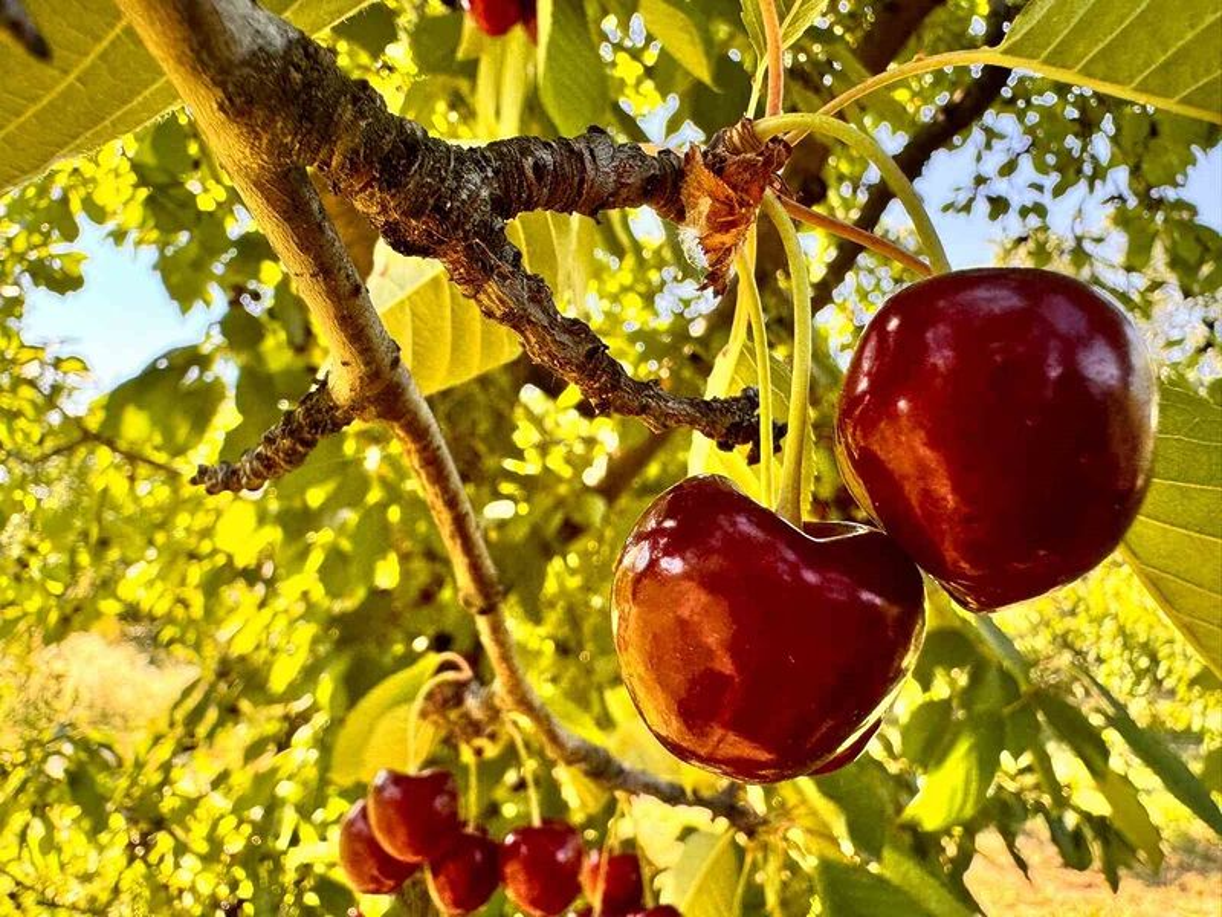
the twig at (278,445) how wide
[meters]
About 0.005 m
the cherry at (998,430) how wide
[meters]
About 0.025 m
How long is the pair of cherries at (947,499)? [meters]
About 0.052 m
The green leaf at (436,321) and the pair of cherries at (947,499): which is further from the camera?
The green leaf
